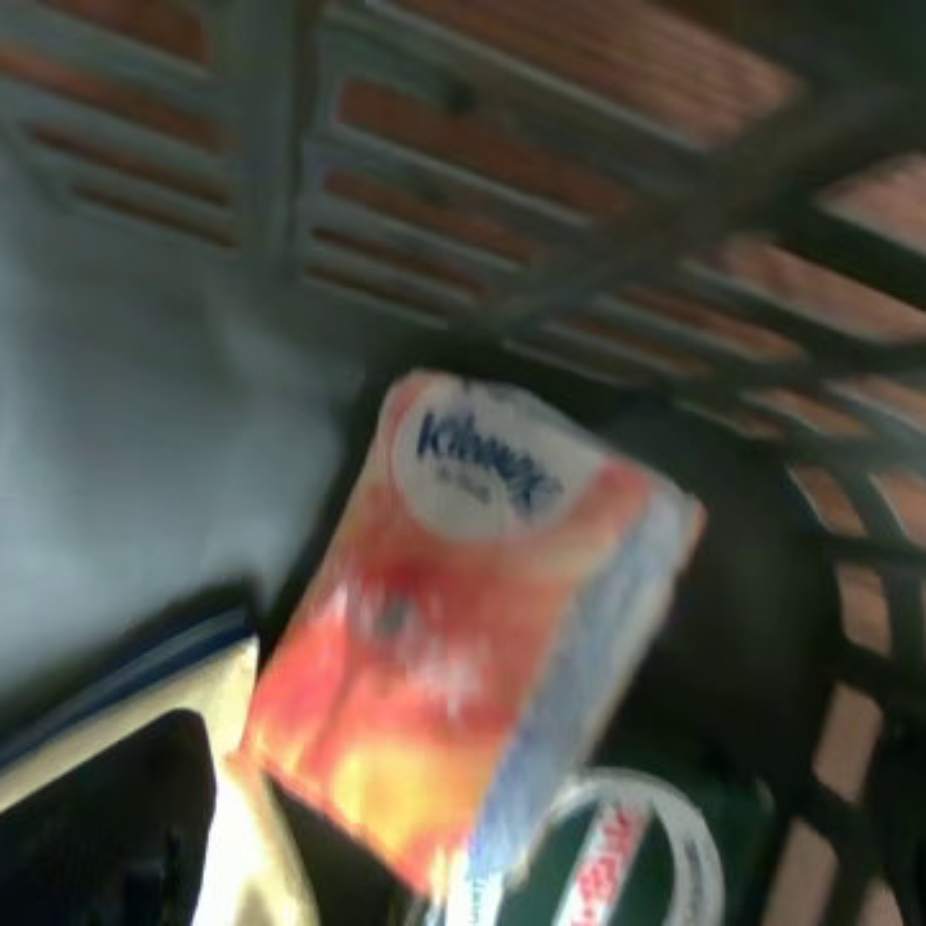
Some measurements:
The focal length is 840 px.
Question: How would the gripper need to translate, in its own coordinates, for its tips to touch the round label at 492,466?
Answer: You'd move 0.6 cm left, 1.3 cm up and 4.9 cm forward.

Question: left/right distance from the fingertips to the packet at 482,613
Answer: Looks like 0.8 cm left.

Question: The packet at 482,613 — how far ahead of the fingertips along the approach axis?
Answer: Roughly 3.6 cm ahead of the tips.

